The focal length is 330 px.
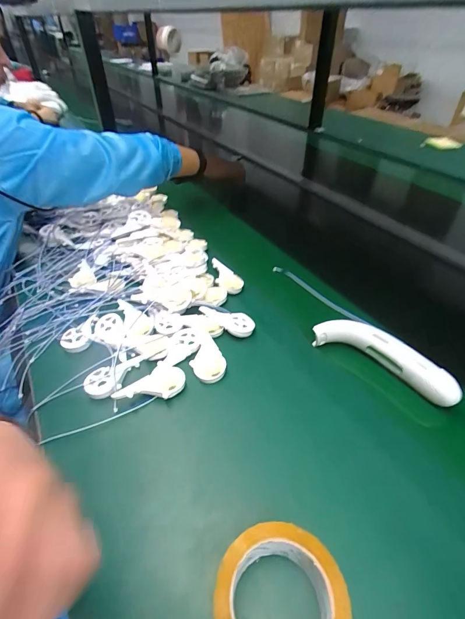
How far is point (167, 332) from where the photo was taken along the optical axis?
0.526 metres

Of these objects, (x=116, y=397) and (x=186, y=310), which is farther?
(x=186, y=310)

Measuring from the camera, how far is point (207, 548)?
12.76 inches

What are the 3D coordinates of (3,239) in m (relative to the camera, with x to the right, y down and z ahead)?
(-0.447, -0.136, 0.651)

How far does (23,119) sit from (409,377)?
2.532ft

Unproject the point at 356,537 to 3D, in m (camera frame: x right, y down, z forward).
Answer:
(0.126, 0.232, 0.338)

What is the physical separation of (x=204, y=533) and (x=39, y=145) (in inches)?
26.77

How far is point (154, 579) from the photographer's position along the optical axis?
0.308 meters

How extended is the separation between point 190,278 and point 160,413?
0.239 meters

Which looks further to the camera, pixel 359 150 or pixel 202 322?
pixel 359 150

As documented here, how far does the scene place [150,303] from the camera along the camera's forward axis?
54.9 centimetres

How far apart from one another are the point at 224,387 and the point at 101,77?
115.9 centimetres

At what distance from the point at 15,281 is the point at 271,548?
646 millimetres

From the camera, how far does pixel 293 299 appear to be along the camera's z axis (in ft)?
1.995

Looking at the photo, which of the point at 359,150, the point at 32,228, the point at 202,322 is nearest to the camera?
the point at 202,322

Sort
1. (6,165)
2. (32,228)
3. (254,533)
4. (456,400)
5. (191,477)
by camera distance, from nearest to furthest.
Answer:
(254,533) → (191,477) → (456,400) → (6,165) → (32,228)

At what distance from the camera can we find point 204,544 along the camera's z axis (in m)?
0.327

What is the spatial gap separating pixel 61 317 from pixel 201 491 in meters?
0.374

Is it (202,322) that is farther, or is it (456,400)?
(202,322)

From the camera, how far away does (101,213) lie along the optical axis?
0.817m

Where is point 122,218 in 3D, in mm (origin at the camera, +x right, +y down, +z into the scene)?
(-260, -215, 784)

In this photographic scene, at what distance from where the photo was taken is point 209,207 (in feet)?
3.203

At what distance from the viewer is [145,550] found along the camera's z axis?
1.066 feet
